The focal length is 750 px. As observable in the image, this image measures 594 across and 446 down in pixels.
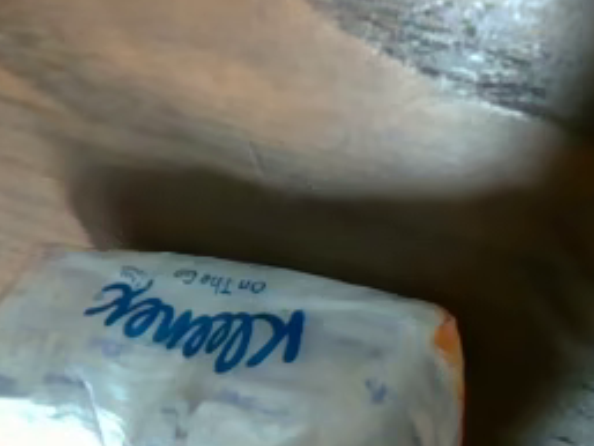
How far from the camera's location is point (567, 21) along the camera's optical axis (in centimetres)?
4.5

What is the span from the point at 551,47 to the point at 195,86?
3.0 centimetres

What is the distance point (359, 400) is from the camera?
6.7 centimetres

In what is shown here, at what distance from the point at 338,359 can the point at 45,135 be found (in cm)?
3.9

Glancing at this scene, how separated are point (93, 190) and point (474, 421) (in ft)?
0.16

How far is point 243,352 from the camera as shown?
0.07 m

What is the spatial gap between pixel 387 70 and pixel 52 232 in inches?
2.27

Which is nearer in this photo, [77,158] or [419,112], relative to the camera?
[419,112]

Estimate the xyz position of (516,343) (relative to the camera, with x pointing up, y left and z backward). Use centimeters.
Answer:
(-1.1, -2.0, -6.7)

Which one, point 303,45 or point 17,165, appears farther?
point 17,165

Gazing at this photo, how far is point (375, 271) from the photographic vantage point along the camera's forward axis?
7.0cm

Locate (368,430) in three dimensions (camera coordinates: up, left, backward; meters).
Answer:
(-0.019, -0.007, -0.066)

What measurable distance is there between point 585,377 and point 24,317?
6.3cm

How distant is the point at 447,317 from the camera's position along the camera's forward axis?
6.8 cm

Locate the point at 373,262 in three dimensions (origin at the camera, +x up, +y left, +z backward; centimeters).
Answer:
(-0.4, -0.7, -6.9)

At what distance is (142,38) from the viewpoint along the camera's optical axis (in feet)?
0.21

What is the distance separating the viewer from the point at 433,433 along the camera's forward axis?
0.230 ft

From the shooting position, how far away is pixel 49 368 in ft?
0.27

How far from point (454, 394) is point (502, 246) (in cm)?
1.9

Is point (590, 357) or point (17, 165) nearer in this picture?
point (590, 357)

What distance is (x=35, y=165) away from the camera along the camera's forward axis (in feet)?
0.28
